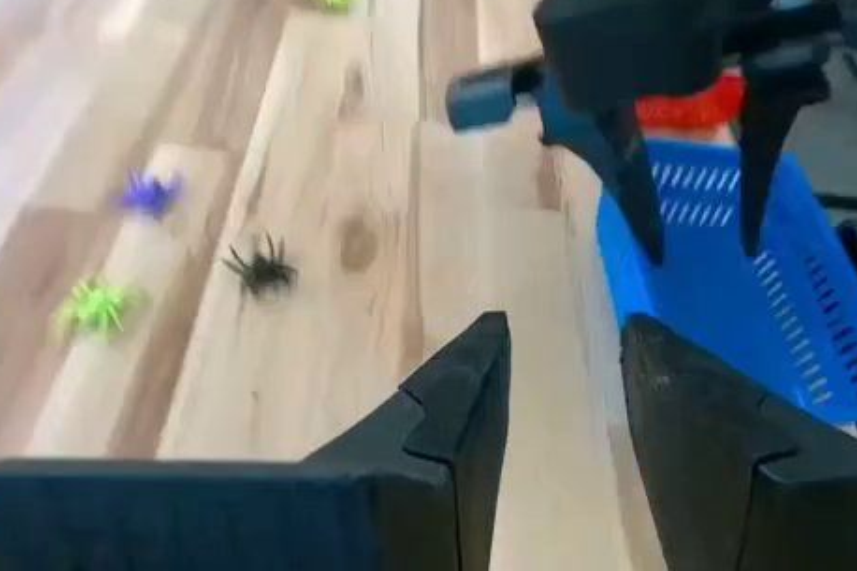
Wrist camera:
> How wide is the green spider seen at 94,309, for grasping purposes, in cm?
2.6
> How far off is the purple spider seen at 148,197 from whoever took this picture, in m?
0.298
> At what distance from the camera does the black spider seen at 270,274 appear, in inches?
11.3
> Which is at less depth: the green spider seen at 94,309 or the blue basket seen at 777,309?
green spider
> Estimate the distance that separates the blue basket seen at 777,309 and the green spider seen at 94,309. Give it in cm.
32.9
